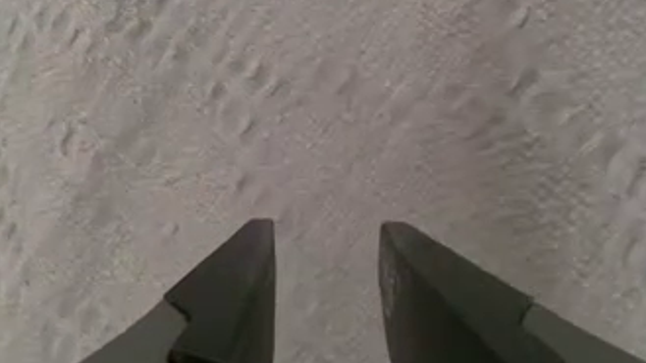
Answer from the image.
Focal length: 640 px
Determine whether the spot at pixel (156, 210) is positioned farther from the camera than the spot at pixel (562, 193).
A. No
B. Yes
B. Yes
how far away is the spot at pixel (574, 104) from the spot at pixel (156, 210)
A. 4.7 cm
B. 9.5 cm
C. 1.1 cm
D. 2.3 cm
B. 9.5 cm
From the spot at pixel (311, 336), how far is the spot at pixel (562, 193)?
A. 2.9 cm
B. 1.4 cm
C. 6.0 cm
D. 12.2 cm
C. 6.0 cm
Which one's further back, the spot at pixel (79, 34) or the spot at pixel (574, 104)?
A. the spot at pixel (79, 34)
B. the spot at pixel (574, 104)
A. the spot at pixel (79, 34)
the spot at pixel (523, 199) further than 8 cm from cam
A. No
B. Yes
B. Yes
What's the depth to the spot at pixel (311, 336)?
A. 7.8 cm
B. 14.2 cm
B. 14.2 cm
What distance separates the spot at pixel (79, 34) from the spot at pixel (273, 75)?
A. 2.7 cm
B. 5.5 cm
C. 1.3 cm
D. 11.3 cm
B. 5.5 cm
